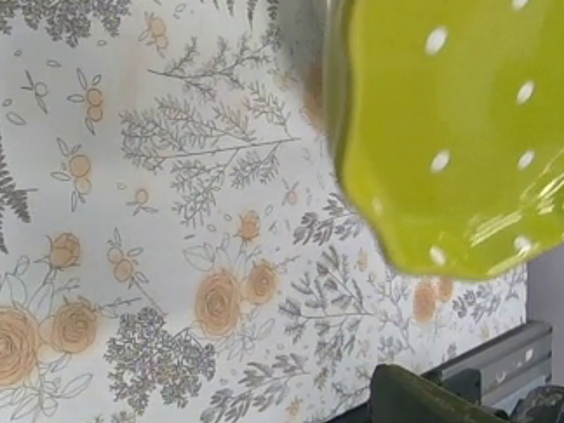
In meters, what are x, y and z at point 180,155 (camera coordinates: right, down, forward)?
(-0.059, -0.032, 0.395)

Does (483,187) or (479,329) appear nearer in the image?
(483,187)

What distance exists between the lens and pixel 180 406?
39.1cm

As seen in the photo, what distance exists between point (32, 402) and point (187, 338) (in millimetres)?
107

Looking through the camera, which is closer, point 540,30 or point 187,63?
point 540,30

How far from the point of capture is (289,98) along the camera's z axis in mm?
474

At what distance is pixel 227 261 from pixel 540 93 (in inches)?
8.38

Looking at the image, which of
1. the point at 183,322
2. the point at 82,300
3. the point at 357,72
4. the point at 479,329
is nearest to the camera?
the point at 357,72

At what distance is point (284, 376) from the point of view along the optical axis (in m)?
0.468

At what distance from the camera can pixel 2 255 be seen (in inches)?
12.01

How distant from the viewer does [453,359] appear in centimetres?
66.6

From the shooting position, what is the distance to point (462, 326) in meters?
0.681

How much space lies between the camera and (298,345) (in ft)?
1.578

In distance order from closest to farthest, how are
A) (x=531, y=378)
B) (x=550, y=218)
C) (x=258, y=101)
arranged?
(x=550, y=218)
(x=258, y=101)
(x=531, y=378)

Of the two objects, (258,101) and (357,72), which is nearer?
(357,72)

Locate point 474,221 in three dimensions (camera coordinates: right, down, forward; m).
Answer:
(0.072, 0.005, 0.274)

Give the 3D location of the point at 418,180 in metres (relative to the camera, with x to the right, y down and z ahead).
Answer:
(0.046, -0.010, 0.246)

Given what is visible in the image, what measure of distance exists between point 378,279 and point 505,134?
1.004 feet

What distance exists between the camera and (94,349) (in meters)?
0.345

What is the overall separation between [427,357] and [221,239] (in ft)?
0.948

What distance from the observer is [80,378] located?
0.337 meters

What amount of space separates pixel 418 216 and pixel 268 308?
0.727 feet

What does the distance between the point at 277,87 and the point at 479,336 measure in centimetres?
37.8
